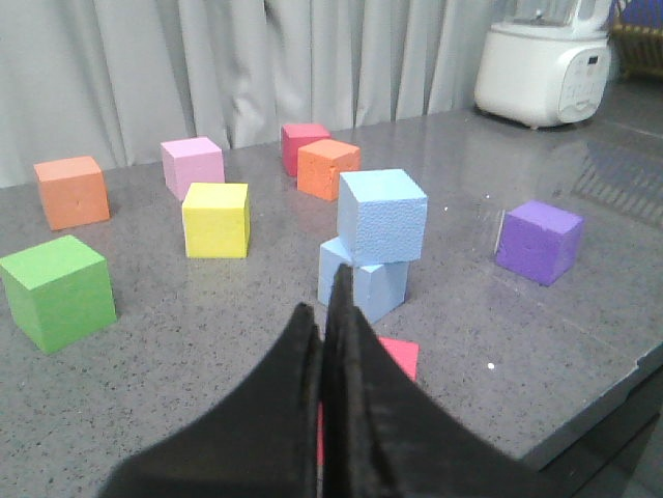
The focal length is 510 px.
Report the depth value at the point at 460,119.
Approximately 104.9cm

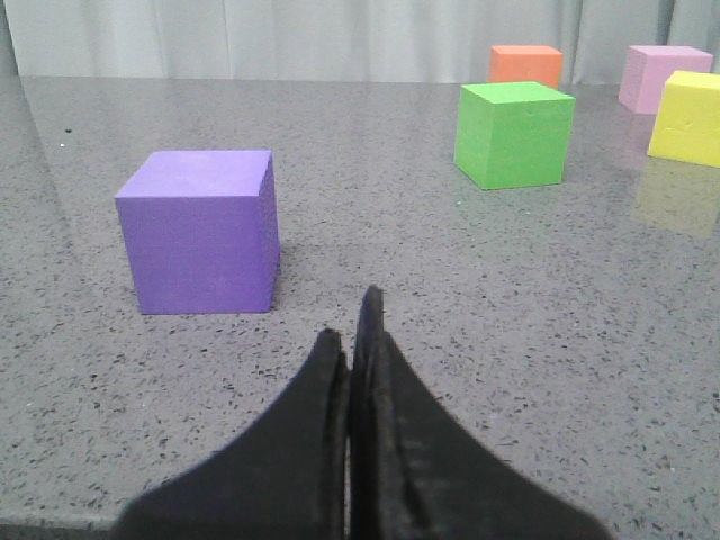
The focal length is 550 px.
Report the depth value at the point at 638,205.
Approximately 36.9cm

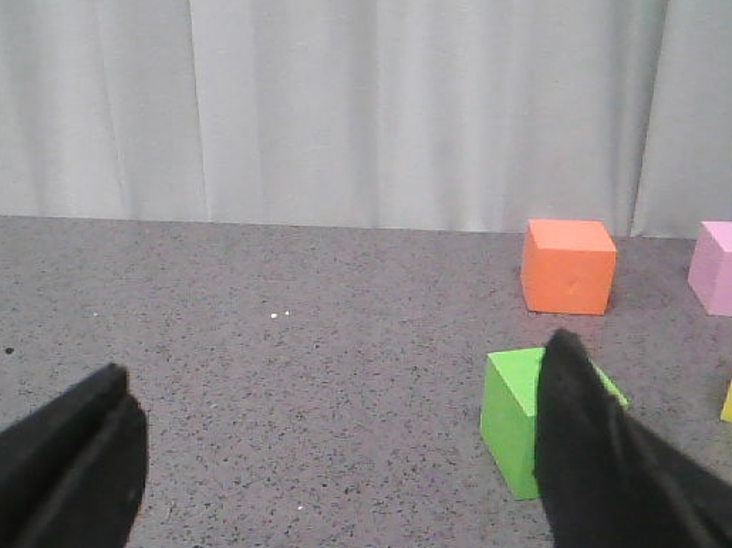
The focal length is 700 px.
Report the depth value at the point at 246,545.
Approximately 37.6cm

